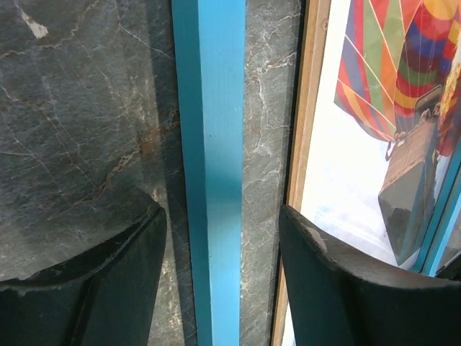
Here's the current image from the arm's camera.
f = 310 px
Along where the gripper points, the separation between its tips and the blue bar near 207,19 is 0.033 meters.
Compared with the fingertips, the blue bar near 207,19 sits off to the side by 0.004 meters left.
